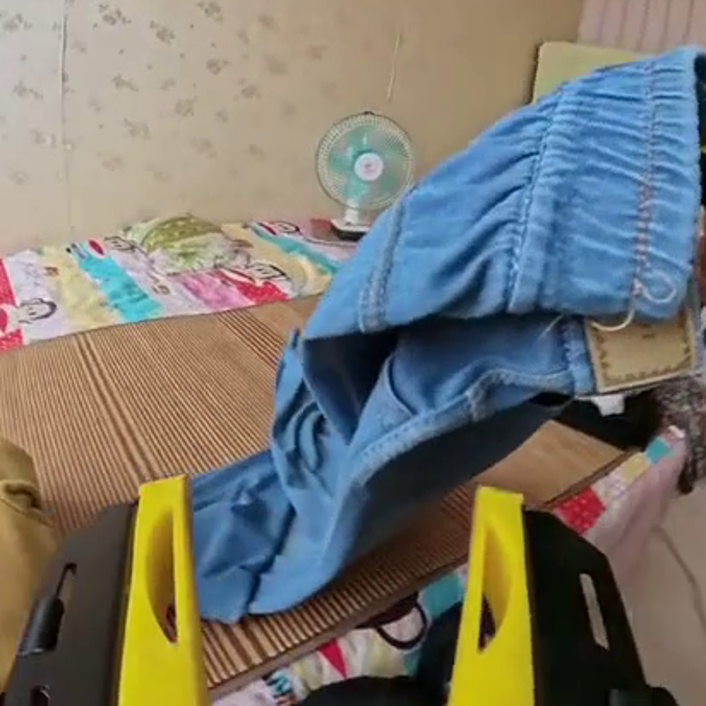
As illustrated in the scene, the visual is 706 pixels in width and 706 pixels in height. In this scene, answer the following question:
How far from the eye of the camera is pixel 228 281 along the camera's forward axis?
49.92 inches

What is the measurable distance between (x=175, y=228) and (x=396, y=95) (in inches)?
46.80

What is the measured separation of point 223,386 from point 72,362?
290mm

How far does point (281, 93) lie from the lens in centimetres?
173.9

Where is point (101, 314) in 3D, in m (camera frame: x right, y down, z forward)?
(-0.543, -0.108, 0.988)

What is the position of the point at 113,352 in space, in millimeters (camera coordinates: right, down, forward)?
(-439, -19, 838)

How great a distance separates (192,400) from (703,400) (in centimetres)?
113.8

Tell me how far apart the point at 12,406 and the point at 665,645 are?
1.944 metres

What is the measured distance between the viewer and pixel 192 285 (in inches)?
48.03

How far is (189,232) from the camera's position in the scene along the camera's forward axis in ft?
4.874

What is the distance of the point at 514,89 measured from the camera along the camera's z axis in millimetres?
2454

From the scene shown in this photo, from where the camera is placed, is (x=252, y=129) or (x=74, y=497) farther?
(x=252, y=129)

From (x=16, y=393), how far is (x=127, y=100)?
3.850 feet

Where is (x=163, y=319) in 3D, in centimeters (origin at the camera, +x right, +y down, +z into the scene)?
(-39.8, -8.4, 99.3)

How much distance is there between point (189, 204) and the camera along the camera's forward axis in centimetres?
170.2

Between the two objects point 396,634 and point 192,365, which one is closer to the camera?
point 396,634

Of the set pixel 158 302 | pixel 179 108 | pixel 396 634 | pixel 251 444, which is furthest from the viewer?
pixel 179 108

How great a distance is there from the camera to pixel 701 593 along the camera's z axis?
1445 mm

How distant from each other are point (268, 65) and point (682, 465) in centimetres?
181.0

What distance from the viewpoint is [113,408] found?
0.676 metres

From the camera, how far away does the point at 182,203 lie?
5.507 feet

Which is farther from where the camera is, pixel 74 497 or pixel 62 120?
pixel 62 120

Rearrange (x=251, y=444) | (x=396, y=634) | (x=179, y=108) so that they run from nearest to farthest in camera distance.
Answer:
(x=396, y=634) → (x=251, y=444) → (x=179, y=108)
